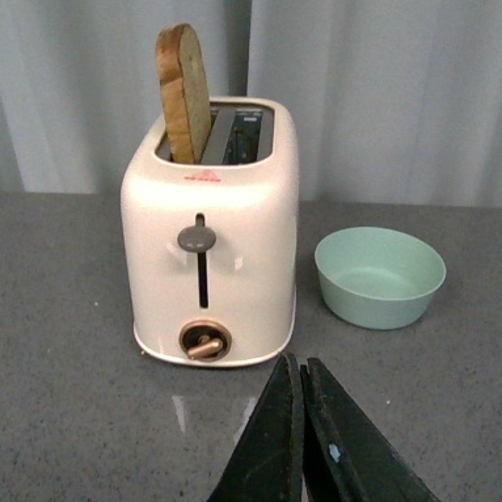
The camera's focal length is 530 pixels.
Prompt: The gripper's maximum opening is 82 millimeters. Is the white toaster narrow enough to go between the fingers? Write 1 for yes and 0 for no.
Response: 0

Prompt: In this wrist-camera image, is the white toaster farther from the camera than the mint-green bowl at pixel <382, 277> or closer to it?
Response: closer

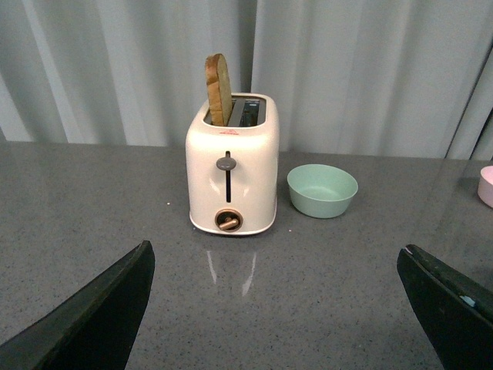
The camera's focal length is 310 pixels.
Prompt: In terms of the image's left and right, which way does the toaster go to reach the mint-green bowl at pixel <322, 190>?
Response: right

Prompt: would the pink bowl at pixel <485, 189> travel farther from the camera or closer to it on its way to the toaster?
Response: closer

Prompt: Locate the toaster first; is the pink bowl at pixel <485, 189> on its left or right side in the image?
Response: right

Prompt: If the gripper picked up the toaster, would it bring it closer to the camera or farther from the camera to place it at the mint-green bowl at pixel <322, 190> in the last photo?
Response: farther

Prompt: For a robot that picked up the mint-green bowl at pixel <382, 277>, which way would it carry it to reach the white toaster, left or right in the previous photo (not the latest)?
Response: left

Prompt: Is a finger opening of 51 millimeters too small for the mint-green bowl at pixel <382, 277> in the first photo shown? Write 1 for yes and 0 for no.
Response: 1

